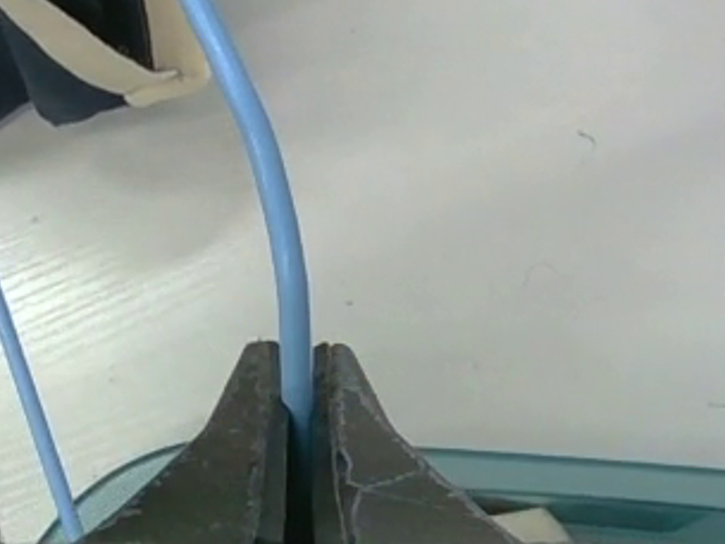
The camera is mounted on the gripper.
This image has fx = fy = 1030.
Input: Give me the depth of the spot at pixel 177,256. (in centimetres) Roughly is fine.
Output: It's roughly 46 cm from the lens.
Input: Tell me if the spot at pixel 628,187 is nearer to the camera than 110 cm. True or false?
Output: true
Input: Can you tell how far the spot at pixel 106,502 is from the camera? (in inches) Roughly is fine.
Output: About 14 in.
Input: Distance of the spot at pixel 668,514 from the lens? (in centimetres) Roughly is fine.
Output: The spot at pixel 668,514 sits about 38 cm away.
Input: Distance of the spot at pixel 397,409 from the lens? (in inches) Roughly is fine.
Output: It's 18 in away.
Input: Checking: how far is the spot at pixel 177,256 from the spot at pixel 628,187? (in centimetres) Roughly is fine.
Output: ~21 cm
